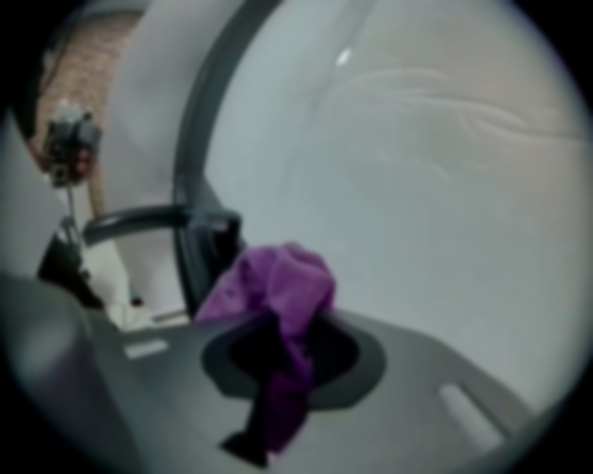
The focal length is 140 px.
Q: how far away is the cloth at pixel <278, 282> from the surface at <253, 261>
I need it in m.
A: roughly 0.023 metres
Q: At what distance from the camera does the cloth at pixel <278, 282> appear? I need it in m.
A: roughly 0.087 metres
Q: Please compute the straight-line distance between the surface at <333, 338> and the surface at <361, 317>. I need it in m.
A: roughly 0.022 metres
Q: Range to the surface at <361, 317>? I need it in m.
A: roughly 0.074 metres
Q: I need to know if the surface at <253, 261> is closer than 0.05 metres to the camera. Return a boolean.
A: false
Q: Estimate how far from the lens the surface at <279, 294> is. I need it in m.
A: roughly 0.086 metres
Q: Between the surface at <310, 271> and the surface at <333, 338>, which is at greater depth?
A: the surface at <310, 271>
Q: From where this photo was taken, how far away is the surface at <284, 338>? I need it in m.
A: roughly 0.082 metres
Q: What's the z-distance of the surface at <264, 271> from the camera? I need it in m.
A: roughly 0.093 metres
